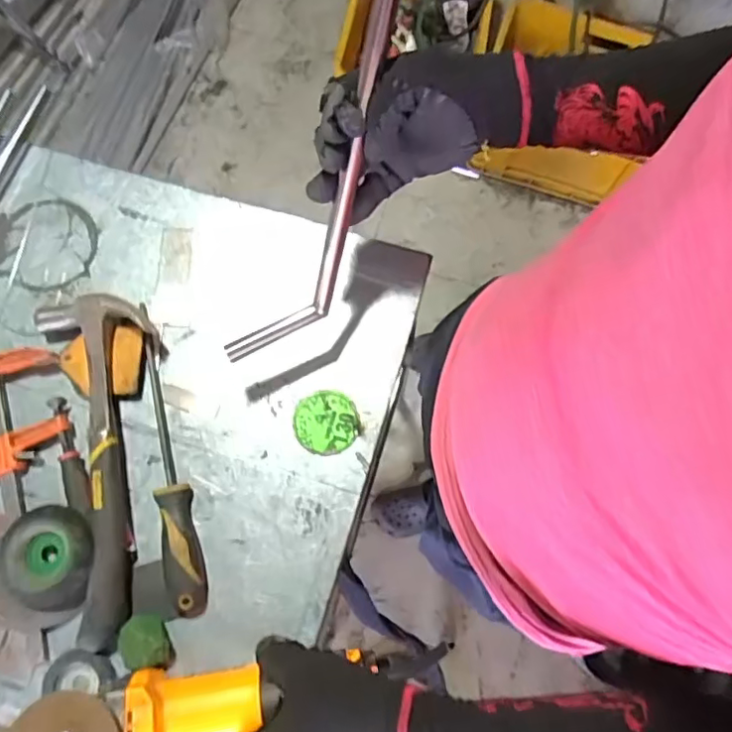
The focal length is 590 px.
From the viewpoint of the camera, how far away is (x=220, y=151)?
5.549 feet

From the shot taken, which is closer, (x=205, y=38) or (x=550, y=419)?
(x=550, y=419)

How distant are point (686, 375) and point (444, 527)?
1.136 feet

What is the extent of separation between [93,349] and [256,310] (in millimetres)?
167

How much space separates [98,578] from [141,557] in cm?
5.8

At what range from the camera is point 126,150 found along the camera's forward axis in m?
1.72

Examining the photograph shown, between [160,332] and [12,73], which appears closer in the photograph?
[160,332]

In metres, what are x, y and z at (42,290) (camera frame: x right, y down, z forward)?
(-0.350, -0.082, 0.634)

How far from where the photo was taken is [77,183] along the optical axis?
66.4 centimetres

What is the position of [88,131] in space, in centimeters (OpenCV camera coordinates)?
(-80.9, -68.5, 171.2)

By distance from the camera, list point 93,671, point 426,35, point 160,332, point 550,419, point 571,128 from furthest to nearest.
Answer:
point 426,35 → point 160,332 → point 93,671 → point 571,128 → point 550,419

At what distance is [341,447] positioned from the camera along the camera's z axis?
587mm

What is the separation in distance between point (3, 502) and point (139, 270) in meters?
0.27

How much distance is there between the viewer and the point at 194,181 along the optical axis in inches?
64.91

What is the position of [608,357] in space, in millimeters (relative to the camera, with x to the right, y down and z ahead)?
(112, -4, 271)

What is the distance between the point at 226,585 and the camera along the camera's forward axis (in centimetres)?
55.5

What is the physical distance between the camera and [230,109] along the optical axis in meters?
1.76

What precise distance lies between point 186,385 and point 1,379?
18.4 centimetres

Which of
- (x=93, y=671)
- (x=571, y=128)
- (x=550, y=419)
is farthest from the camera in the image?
(x=93, y=671)

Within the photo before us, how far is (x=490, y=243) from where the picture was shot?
1.60 m

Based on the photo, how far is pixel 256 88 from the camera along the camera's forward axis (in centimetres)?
178.2

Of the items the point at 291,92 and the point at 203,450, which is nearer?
the point at 203,450

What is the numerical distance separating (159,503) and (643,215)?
480 millimetres
